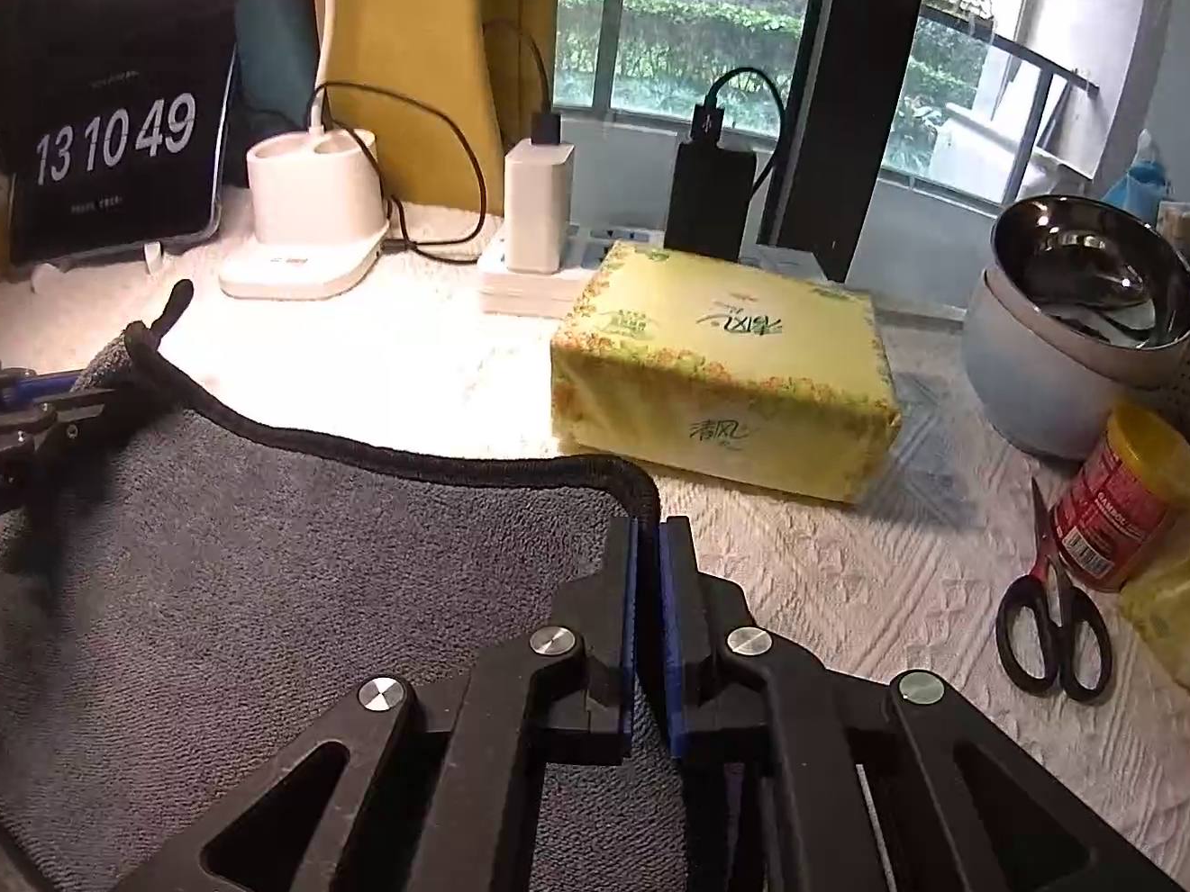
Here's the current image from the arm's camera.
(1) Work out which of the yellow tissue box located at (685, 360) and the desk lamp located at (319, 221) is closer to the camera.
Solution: The yellow tissue box
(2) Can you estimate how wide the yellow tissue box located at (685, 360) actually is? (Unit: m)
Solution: 0.117 meters
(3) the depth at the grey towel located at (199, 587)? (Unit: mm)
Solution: 127 millimeters
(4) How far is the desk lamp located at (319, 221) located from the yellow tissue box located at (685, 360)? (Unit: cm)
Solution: 25.0 centimeters
